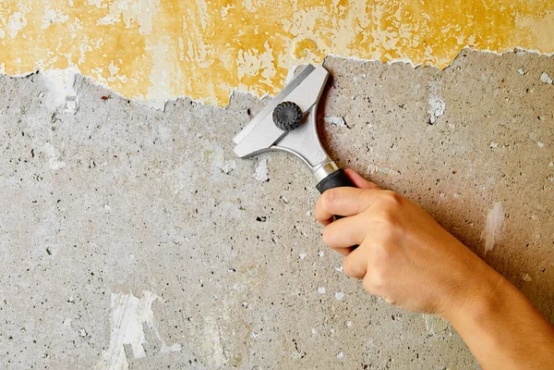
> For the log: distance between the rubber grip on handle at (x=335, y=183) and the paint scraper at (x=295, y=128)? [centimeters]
roughly 5.7 cm
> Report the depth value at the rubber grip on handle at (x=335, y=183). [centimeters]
58.4 cm from the camera.
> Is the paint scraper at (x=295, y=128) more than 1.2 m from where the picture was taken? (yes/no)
no
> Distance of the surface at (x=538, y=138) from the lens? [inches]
That's 24.7 in.
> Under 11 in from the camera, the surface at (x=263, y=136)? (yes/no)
no
